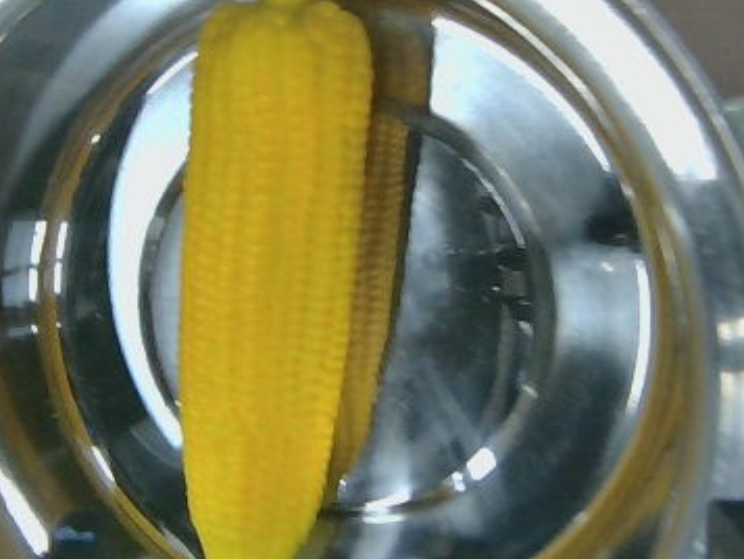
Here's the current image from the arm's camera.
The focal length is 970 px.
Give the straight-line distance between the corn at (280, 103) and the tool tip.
~121 millimeters.
